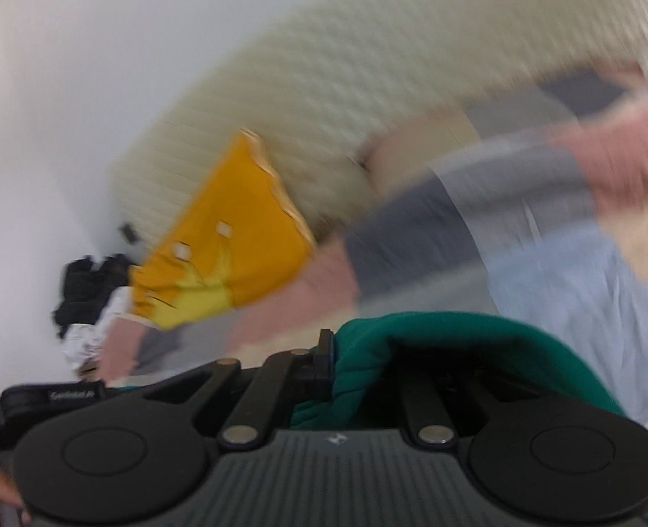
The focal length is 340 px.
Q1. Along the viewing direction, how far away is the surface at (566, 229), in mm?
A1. 339 mm

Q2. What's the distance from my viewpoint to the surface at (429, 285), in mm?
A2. 398 mm

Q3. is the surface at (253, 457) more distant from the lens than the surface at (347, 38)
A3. no

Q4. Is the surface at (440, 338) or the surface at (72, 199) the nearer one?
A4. the surface at (440, 338)

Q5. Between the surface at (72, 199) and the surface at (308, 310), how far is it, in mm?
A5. 1410 mm

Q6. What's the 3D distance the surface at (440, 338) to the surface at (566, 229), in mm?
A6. 380 mm

